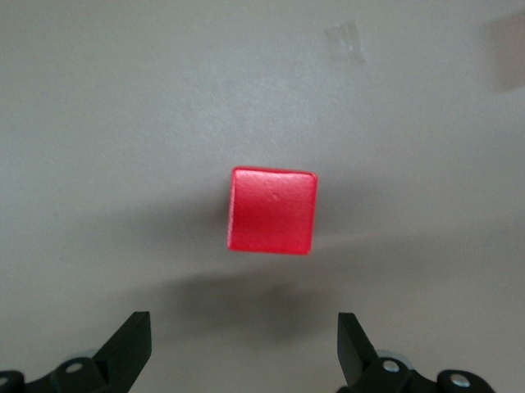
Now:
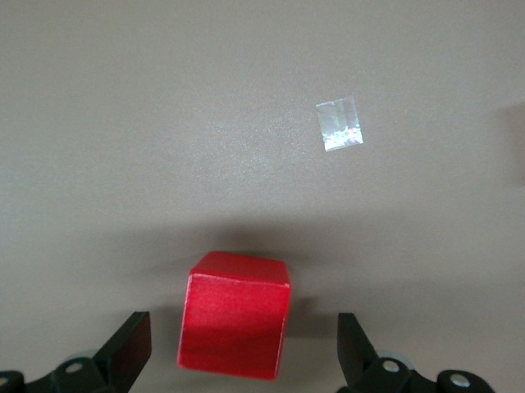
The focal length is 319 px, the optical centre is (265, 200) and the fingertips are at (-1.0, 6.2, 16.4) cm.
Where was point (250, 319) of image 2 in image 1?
[285, 205]
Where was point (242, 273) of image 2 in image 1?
[275, 170]
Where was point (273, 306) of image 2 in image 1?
[304, 193]
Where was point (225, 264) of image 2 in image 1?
[261, 166]
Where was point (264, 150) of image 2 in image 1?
[280, 72]
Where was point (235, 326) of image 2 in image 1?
[273, 212]
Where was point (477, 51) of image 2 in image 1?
out of view
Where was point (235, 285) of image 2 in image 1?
[272, 177]
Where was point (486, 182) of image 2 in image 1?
[472, 91]
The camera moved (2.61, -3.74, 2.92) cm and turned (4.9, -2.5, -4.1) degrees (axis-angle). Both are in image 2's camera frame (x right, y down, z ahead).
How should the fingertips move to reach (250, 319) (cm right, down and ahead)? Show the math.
Match in image 1: (285, 205)
Lens distortion: small
Without the rotation = (285, 205) rotated by (-4.9, 2.5, 4.1) degrees = (298, 234)
Parallax in y = 234 - 319 = -85 px
Pixels from centre = 234 - 200 = 34 px
Depth = (focal length × move down - pixels from centre × move ahead) / parallax = (319 × (-3.74) - 34 × 2.92) / (-85) = (-1193.06 - 99.28) / (-85) = -1292.34 / (-85) = 15.2 cm
Right of the camera = (x - centre x) × depth / focal length = (250 - 265) × 15.2 / 319 = -0.7 cm
Down from the camera = (y - centre y) × depth / focal length = (319 - 200) × 15.2 / 319 = 5.7 cm
From the fingertips = (right, down, depth) - fingertips = (-0.7, 5.7, 15.2) - (-1.0, 6.2, 16.4) = (0.3, -0.5, -1.2) cm
If I closed now, would that point be between the fingertips? yes
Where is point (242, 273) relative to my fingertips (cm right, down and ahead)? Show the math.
Match in image 1: (275, 170)
Lens distortion: small
Without the rotation = (275, 170) rotated by (-4.9, 2.5, 4.1) degrees = (290, 199)
Parallax in y = 199 - 273 = -74 px
Pixels from centre = 199 - 200 = -1 px
Depth = (focal length × move down - pixels from centre × move ahead) / parallax = (319 × (-3.74) - (-1) × 2.92) / (-74) = (-1193.06 - (-2.92)) / (-74) = -1190.14 / (-74) = 16.1 cm
Right of the camera = (x - centre x) × depth / focal length = (242 - 265) × 16.1 / 319 = -1.2 cm
Down from the camera = (y - centre y) × depth / focal length = (273 - 200) × 16.1 / 319 = 3.7 cm
From the fingertips = (right, down, depth) - fingertips = (-1.2, 3.7, 16.1) - (-1.0, 6.2, 16.4) = (-0.2, -2.5, -0.3) cm
If I closed now, would that point be between the fingertips? no
